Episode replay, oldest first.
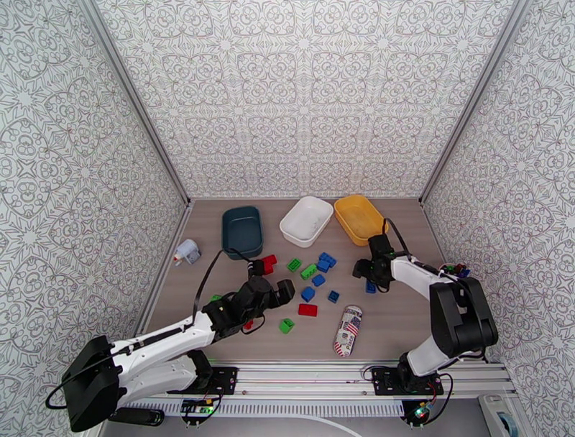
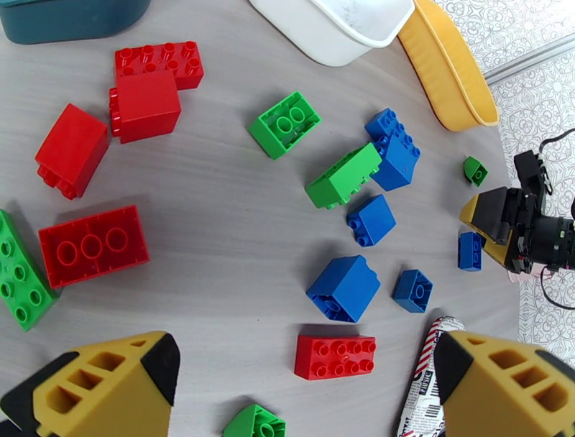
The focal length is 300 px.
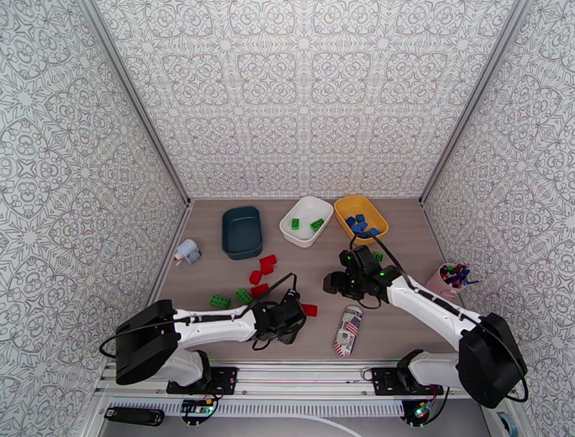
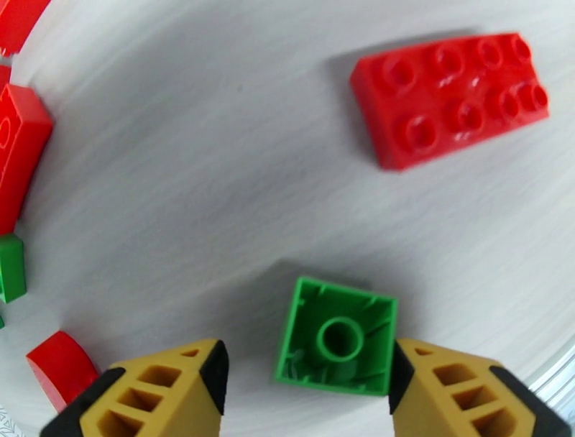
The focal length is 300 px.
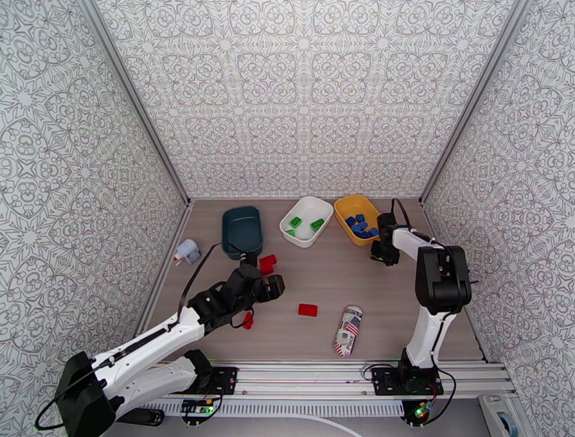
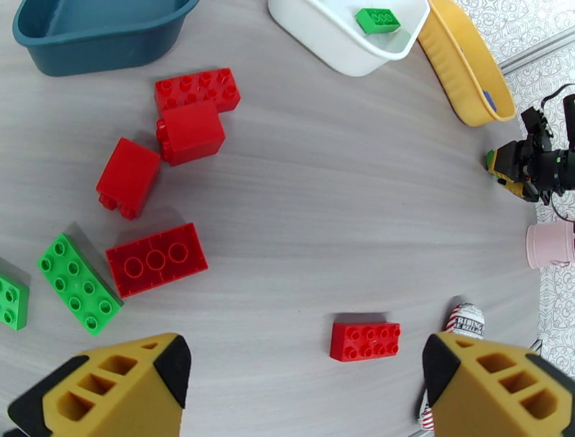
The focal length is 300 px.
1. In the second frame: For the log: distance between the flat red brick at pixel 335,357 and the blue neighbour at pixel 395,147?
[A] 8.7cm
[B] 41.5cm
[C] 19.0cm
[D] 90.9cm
[C]
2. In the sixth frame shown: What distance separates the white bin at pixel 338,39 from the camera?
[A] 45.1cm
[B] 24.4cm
[B]
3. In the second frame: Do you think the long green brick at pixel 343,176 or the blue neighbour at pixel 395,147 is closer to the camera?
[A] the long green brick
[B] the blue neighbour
[A]
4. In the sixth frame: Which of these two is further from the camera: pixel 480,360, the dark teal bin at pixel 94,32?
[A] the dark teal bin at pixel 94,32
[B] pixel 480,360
[A]
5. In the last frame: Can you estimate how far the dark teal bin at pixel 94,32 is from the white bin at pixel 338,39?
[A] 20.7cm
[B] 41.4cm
[A]
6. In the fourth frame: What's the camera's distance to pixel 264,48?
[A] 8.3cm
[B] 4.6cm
[A]
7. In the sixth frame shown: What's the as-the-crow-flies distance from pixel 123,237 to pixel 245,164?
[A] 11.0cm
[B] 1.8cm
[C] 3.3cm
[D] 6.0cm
[A]
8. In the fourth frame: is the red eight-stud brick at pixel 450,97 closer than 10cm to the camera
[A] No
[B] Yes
[B]
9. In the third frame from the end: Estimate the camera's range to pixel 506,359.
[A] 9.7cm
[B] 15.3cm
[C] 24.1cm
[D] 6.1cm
[A]
